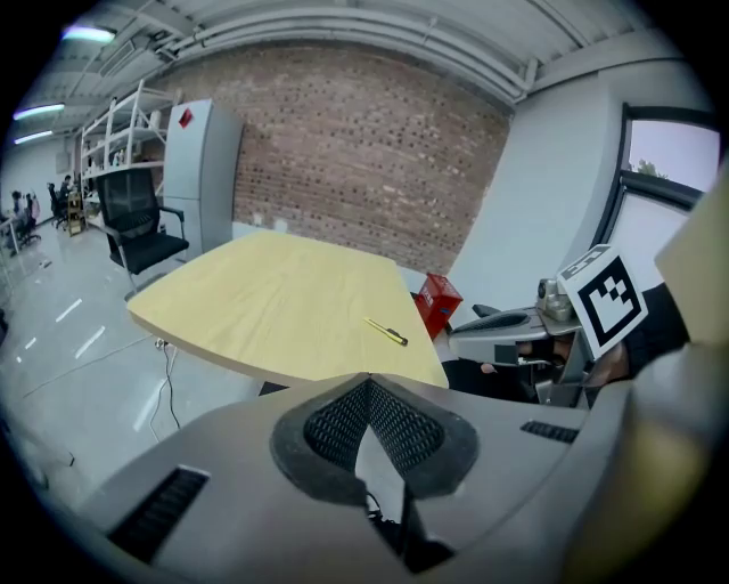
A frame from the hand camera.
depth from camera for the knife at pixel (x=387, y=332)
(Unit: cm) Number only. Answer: 30.3
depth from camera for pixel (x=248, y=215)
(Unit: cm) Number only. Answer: 157.0
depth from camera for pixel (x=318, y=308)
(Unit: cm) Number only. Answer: 31.5
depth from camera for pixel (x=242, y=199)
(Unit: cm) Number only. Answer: 147.4
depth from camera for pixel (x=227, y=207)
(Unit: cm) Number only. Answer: 138.8
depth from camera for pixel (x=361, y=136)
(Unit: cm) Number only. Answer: 122.9
